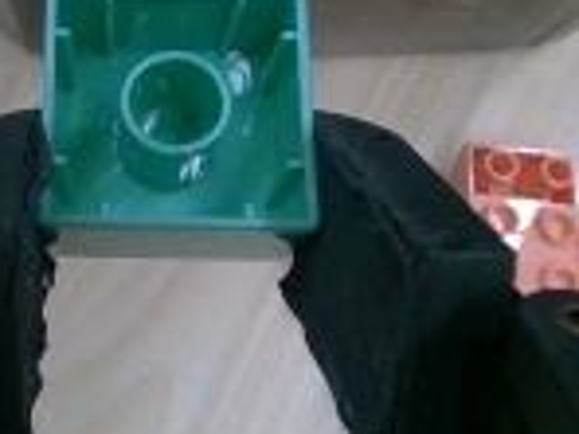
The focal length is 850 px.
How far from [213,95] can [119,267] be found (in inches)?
6.19

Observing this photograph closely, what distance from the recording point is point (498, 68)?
297mm

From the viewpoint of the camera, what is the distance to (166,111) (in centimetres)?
11.6

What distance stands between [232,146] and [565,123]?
0.206 meters

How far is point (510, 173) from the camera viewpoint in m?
0.264

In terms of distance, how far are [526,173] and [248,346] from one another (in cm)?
9.5

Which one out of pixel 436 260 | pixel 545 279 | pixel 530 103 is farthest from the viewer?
pixel 530 103

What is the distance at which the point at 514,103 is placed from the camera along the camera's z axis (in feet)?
0.966

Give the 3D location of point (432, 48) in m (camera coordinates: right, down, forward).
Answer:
(0.044, -0.054, 0.284)

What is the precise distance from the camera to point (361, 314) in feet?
0.294

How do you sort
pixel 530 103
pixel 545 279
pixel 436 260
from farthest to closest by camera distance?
pixel 530 103 > pixel 545 279 > pixel 436 260

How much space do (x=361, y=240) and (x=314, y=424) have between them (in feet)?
0.567

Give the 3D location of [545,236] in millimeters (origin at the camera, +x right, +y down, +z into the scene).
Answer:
(69, 5, 260)

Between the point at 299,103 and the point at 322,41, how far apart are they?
0.167m

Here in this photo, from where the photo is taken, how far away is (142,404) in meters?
0.244

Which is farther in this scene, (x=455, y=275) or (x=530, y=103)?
(x=530, y=103)

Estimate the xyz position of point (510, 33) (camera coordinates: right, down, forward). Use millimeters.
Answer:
(66, -57, 278)

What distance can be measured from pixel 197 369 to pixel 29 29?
112 millimetres

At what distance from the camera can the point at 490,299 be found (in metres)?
0.081

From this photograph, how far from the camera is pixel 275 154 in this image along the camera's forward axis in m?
0.112

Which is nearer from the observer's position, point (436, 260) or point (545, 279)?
point (436, 260)

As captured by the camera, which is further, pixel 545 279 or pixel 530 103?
pixel 530 103

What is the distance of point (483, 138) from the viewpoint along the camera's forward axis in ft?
0.947
